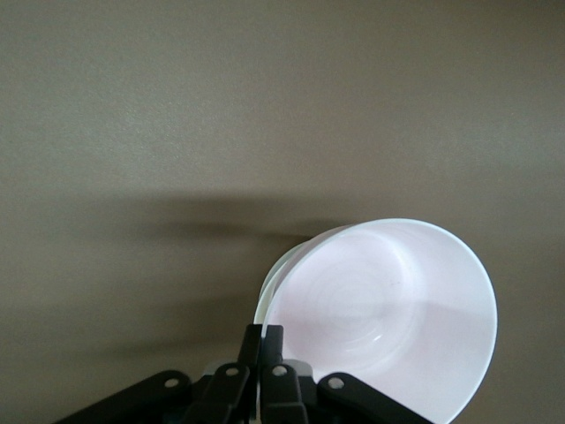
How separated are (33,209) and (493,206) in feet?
1.093

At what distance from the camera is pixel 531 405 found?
0.335 m

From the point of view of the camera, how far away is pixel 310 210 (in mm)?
243

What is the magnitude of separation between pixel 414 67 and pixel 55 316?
29.3cm

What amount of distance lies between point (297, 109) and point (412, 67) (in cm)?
9.3

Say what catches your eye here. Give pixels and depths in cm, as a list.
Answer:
- pink bowl [380, 309]: 21.7 cm

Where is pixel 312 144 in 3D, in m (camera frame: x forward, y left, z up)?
(0.235, -0.018, 0.049)

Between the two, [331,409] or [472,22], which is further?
[472,22]

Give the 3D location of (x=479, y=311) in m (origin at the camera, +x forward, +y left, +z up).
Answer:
(0.176, -0.101, -0.050)

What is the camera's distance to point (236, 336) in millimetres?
245

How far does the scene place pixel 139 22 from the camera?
19.8 centimetres

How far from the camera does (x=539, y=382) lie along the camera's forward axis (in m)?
0.333

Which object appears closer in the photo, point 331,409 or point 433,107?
point 331,409

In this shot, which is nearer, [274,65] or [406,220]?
[406,220]

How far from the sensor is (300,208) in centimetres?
24.0

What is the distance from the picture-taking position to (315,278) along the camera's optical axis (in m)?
0.209

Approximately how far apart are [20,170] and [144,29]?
0.108 metres

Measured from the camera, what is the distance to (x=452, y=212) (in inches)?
10.79
